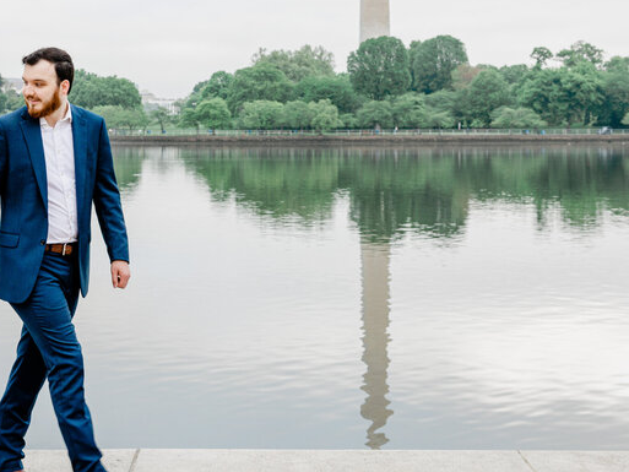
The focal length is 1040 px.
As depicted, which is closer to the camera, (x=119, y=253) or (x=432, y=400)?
(x=119, y=253)

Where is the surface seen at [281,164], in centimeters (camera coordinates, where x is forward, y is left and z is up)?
(6080, 196, 417)

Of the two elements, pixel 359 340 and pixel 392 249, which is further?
pixel 392 249

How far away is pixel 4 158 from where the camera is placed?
4835 millimetres

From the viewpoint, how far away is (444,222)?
25.7 m

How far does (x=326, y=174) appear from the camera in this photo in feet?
159

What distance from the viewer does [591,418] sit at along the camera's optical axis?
31.6 ft

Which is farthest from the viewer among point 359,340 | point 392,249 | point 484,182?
point 484,182

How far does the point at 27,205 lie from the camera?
16.0 feet

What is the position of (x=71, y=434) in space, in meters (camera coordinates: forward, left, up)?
(4.70, 1.09, -0.89)

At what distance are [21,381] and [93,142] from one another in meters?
1.22

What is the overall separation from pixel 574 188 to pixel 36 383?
114 ft

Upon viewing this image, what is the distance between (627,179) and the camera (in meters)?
43.4

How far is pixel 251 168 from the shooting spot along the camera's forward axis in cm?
5683

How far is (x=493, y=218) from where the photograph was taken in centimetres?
2659

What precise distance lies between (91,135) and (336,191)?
31.4 meters

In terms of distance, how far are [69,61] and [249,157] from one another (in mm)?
69984

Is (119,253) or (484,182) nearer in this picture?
(119,253)

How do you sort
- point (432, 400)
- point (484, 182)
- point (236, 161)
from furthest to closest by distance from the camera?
point (236, 161), point (484, 182), point (432, 400)

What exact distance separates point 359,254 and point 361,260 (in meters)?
0.85

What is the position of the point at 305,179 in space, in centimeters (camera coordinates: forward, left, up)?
(4453, 39, 242)

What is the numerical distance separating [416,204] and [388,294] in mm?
15812

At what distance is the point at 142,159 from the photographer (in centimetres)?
7115
